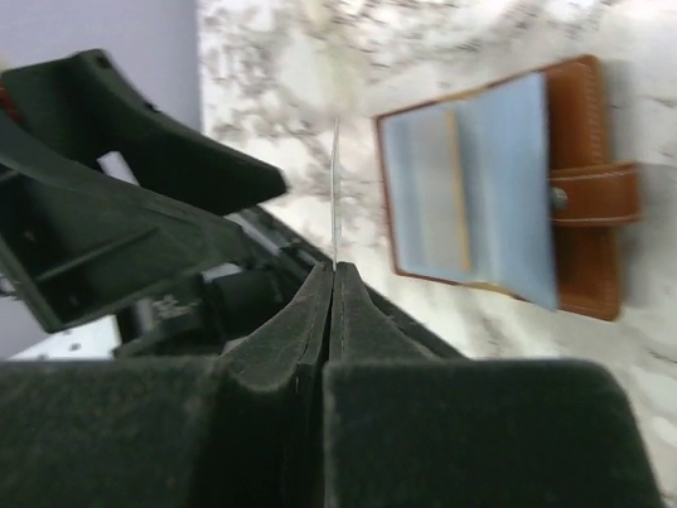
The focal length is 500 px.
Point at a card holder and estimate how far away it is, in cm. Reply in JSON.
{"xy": [551, 230], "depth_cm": 19.1}
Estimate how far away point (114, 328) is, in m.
0.406
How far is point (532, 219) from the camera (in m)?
0.195
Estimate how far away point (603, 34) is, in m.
0.193
